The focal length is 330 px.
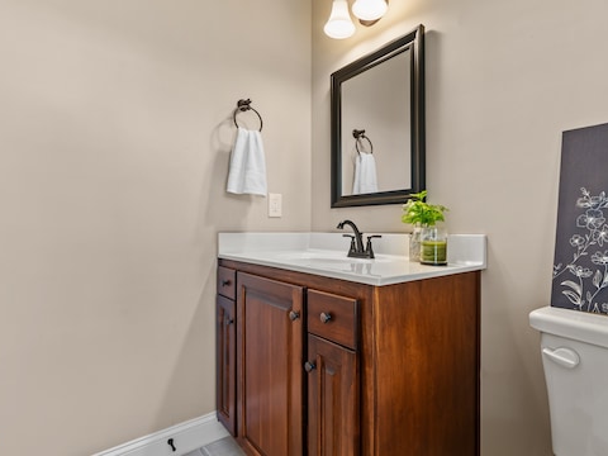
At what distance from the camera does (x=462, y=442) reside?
1101mm

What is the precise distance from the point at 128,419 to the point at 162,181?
1041 mm

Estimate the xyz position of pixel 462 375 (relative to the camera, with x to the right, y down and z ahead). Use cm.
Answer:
(55, 50, 110)

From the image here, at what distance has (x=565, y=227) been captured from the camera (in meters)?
0.94

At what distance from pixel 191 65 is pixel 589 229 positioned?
5.73 ft

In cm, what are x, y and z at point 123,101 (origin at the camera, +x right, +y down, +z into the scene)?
(-77, -54, 150)

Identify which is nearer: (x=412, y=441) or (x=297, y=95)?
(x=412, y=441)

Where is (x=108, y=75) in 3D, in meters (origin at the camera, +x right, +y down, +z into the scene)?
(-0.81, -0.64, 1.47)

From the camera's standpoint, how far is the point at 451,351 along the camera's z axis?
106 cm

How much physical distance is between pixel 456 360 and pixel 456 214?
536 millimetres

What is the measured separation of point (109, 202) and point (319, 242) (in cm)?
104

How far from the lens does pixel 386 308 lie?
2.86 feet

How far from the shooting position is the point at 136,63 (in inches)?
60.4

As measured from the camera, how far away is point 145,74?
156 centimetres

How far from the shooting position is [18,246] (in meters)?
1.31

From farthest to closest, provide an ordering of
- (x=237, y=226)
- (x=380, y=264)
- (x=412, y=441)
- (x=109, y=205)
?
(x=237, y=226) > (x=109, y=205) > (x=380, y=264) > (x=412, y=441)

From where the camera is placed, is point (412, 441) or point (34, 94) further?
point (34, 94)

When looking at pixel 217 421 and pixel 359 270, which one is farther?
pixel 217 421

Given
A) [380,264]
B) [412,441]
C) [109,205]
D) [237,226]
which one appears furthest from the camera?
[237,226]

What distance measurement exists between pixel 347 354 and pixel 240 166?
1.12 m

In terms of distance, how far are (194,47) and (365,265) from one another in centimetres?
135

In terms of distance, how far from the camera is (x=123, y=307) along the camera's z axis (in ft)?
4.91

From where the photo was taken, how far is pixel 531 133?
3.44 ft
